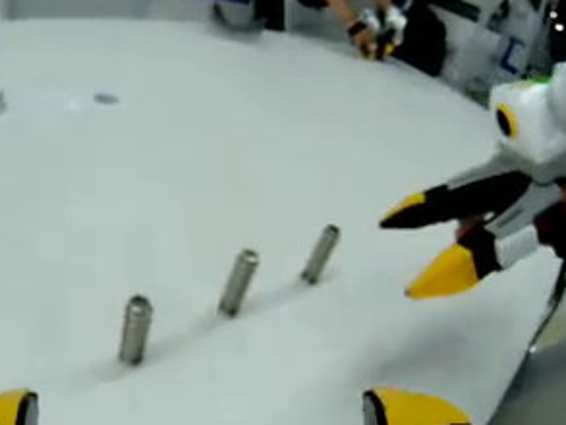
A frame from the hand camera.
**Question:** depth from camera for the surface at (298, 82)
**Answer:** 89.8 cm

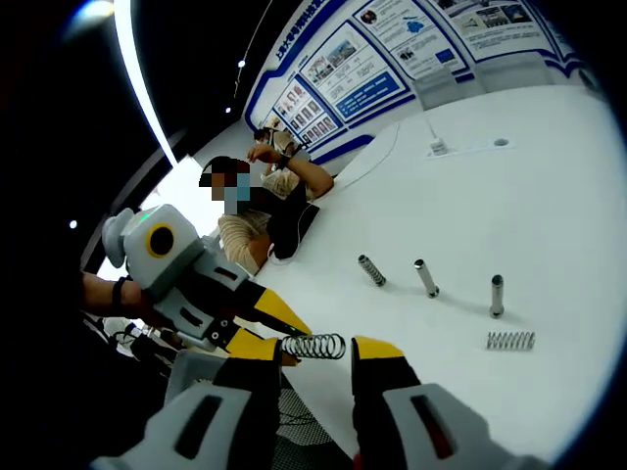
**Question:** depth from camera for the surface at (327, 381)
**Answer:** 22.0 cm

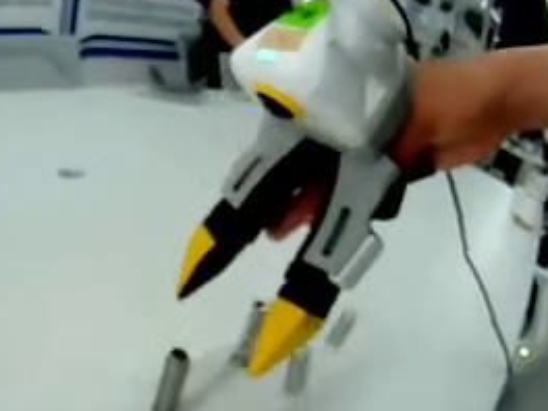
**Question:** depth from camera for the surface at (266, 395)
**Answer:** 31.4 cm

